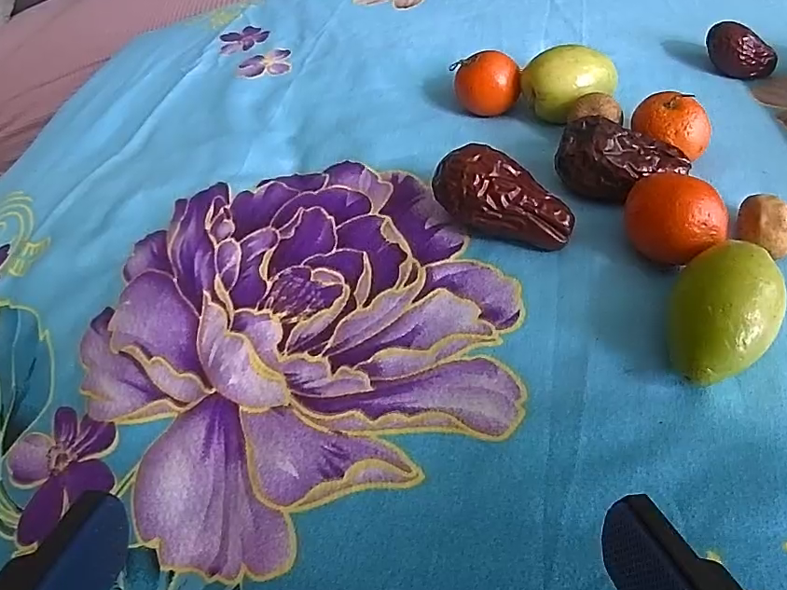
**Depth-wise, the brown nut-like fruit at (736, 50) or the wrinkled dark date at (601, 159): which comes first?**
wrinkled dark date

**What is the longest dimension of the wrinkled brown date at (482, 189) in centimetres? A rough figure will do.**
5

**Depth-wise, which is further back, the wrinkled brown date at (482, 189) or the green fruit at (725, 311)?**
wrinkled brown date

